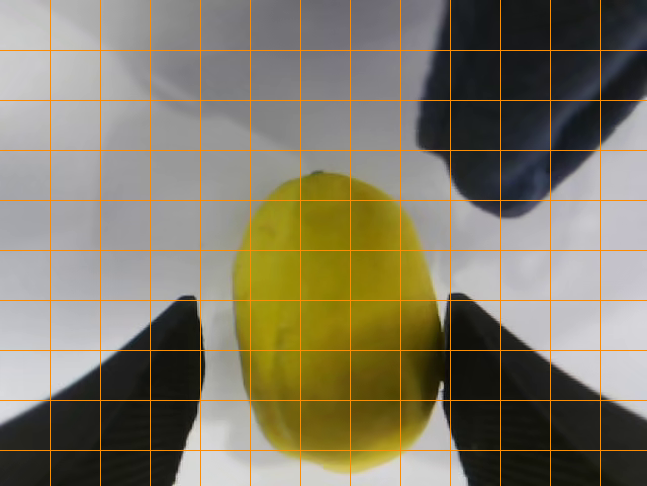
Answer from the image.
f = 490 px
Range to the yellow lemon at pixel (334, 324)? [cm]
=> around 10.2 cm
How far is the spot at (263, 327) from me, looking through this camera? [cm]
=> around 10.4 cm
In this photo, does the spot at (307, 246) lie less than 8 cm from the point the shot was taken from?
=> no
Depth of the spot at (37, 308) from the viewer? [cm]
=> around 13.3 cm
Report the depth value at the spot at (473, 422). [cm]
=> around 9.9 cm
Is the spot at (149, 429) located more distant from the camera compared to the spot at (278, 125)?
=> no
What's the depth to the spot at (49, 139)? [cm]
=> around 13.6 cm
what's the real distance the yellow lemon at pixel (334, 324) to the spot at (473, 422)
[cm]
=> around 3.4 cm
